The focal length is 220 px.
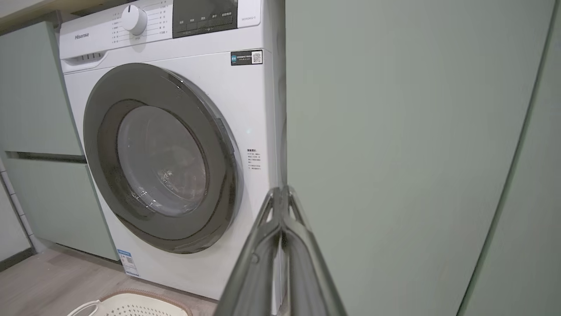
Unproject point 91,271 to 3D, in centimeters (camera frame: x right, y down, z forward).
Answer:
(-78.2, 46.4, 84.4)

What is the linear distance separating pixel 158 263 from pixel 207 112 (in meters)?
0.571

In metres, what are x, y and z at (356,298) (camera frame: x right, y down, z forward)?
(0.193, 0.349, 0.528)

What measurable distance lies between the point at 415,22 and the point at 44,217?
1.399 metres

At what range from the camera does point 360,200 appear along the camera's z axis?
0.448 m

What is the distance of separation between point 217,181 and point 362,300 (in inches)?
18.27

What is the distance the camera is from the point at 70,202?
0.742m

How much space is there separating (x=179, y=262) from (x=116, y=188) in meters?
0.292

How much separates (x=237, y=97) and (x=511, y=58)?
48.0cm

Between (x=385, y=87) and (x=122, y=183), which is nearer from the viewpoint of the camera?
(x=385, y=87)

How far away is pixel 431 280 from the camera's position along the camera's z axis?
1.514 ft

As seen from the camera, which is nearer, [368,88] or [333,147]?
[368,88]

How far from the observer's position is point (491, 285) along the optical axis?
0.431 metres

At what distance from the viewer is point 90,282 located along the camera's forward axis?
79.5 centimetres

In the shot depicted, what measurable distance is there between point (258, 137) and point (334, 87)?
0.598 ft

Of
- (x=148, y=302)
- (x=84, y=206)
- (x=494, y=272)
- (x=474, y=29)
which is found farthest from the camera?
(x=84, y=206)

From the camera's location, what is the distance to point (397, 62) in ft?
1.188

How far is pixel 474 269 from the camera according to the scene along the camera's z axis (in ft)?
1.415

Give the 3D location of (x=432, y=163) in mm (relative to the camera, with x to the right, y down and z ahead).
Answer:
(286, 7, 393)

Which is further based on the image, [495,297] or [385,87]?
[495,297]

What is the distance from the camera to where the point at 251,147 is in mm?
467

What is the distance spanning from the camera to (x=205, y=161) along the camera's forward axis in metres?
0.500

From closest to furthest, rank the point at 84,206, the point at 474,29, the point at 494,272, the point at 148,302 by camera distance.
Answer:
the point at 474,29 < the point at 494,272 < the point at 148,302 < the point at 84,206
